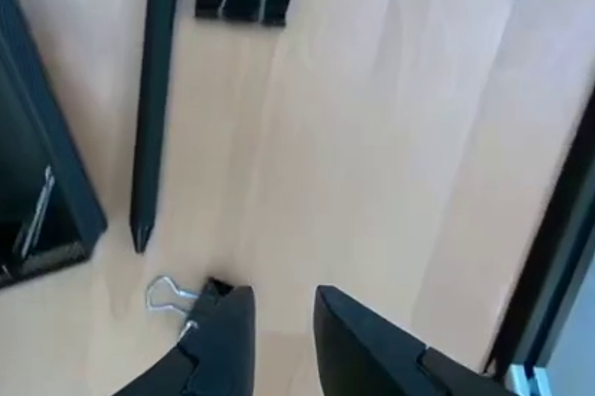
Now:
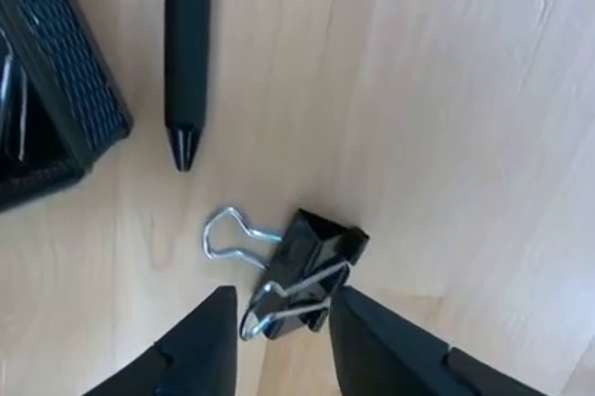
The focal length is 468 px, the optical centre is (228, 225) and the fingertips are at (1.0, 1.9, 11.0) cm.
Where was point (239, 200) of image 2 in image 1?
[171, 272]
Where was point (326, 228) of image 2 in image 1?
[223, 289]
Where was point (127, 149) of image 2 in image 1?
[104, 238]
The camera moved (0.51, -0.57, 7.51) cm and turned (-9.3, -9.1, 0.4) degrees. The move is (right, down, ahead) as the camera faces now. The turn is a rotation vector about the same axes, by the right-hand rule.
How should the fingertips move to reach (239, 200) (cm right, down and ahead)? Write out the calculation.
In image 1: (171, 272)
Lens distortion: small
Without the rotation = (171, 272) rotated by (9.3, 9.1, -0.4) degrees = (246, 196)
Parallax in x = 246 - 239 = 7 px, too small to triangulate
Depth ≈ 12.2 cm
Right of the camera = (x - centre x) × depth / focal length = (239 - 228) × 12.2 / 468 = 0.3 cm
Down from the camera = (y - centre y) × depth / focal length = (200 - 225) × 12.2 / 468 = -0.7 cm
From the fingertips = (right, down, depth) - fingertips = (0.3, -0.7, 12.2) - (1.0, 1.9, 11.0) = (-0.7, -2.6, 1.2) cm
Between the fingers? no
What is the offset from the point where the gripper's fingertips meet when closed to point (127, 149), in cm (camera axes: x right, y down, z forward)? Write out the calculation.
In image 1: (104, 238)
Lens distortion: small
Without the rotation = (104, 238) rotated by (9.3, 9.1, -0.4) degrees = (180, 163)
Parallax in x = 180 - 127 = 53 px
Pixels from centre = 180 - 228 = -48 px
Depth = (focal length × move right - pixels from centre × move ahead) / parallax = (468 × 0.51 - (-48) × 7.51) / 53 = (238.68 - (-360.48)) / 53 = 599.16 / 53 = 11.3 cm
Right of the camera = (x - centre x) × depth / focal length = (127 - 228) × 11.3 / 468 = -2.4 cm
Down from the camera = (y - centre y) × depth / focal length = (149 - 225) × 11.3 / 468 = -1.8 cm
From the fingertips = (right, down, depth) - fingertips = (-2.4, -1.8, 11.3) - (1.0, 1.9, 11.0) = (-3.4, -3.7, 0.3) cm
Between the fingers? no
